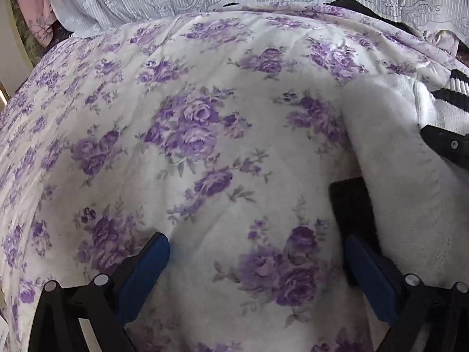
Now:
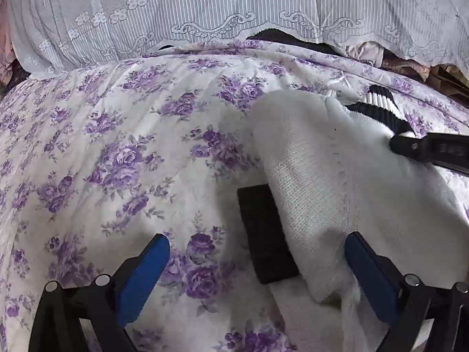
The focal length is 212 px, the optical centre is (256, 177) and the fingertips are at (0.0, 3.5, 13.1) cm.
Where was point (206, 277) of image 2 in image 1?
[303, 281]
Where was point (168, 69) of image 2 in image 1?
[242, 22]
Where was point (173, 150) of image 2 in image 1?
[262, 114]
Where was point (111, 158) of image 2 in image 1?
[176, 114]
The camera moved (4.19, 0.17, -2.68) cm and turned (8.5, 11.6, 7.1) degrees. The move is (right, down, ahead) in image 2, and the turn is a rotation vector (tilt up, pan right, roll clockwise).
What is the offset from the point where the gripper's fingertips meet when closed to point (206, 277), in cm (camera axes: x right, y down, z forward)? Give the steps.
In image 1: (303, 281)
Lens distortion: too large to triangulate
Depth: about 11.4 cm
Right of the camera: about -3.0 cm
Down from the camera: about 6.0 cm
From the fingertips = (right, down, depth) - fingertips = (-3.0, 6.0, 11.4) - (0.0, 3.5, 13.1) = (-3.0, 2.5, -1.7) cm
If I closed now, would that point be between the fingertips? no
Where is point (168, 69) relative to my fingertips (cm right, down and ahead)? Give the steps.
In image 1: (242, 22)
Lens distortion: too large to triangulate
Depth: about 26.0 cm
Right of the camera: about -12.8 cm
Down from the camera: about -15.8 cm
From the fingertips = (right, down, depth) - fingertips = (-12.8, -15.8, 26.0) - (0.0, 3.5, 13.1) = (-12.8, -19.3, 12.9) cm
If I closed now, would that point be between the fingertips? no
